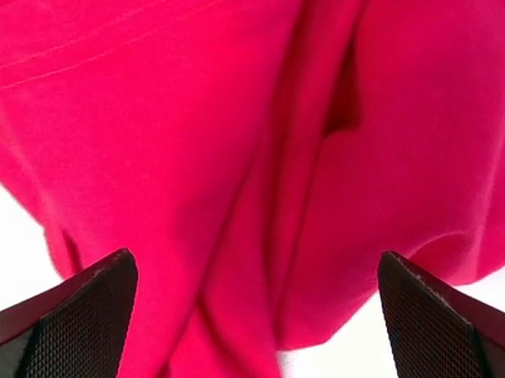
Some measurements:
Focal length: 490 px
- With 2 cm more along my pointing direction, would I still be short of the cloth at (263, 96)? Reply YES or NO.
- YES
